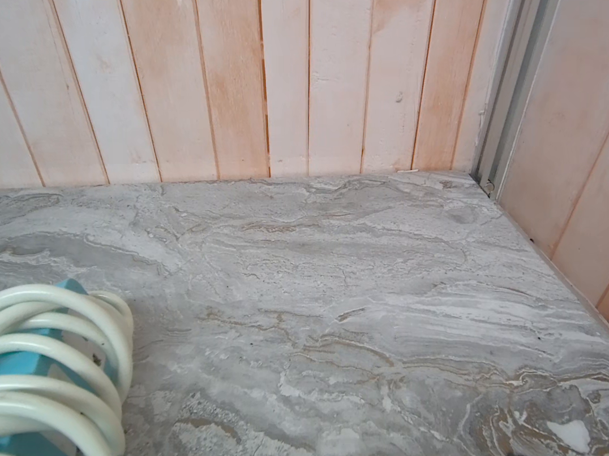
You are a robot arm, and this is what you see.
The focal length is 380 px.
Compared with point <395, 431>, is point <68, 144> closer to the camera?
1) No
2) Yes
1)
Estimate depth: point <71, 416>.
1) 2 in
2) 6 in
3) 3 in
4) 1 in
2)
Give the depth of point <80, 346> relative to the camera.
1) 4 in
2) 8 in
2)
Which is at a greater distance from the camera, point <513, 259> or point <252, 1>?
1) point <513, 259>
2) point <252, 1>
2)
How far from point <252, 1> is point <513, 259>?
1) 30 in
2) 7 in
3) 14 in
3)
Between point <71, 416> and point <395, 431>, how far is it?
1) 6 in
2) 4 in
1)
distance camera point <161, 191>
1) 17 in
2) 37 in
1)
